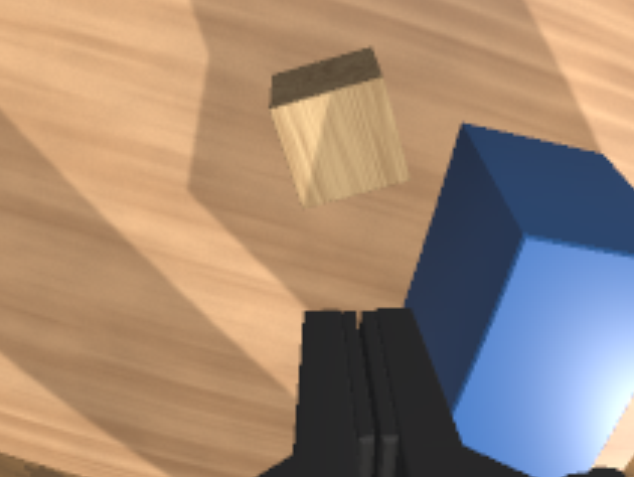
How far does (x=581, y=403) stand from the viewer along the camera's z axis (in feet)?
0.64

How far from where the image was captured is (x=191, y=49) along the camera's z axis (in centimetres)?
21.9

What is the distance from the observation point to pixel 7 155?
234 mm

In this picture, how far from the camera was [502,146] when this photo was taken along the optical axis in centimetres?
22.0

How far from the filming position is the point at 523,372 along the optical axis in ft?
0.62

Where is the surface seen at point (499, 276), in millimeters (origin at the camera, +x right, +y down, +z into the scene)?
(44, 9, 179)

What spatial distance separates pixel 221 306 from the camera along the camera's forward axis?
265 millimetres

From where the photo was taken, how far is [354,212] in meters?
0.25

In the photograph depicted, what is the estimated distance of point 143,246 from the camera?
25.2 cm
